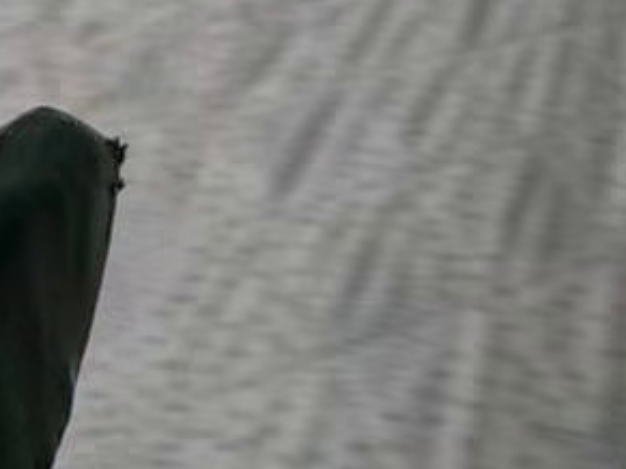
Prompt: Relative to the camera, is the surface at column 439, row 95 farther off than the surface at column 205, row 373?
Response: Yes.

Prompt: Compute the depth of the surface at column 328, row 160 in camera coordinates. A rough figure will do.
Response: The surface at column 328, row 160 has a depth from the camera of 56 cm.

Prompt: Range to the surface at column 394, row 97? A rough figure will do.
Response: The distance from the camera to the surface at column 394, row 97 is 60 cm.

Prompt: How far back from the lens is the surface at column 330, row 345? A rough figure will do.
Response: Looking through the camera, the surface at column 330, row 345 is about 48 cm away.

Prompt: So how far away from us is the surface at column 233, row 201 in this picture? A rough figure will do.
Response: As far as I can tell, the surface at column 233, row 201 is 54 cm from the camera.

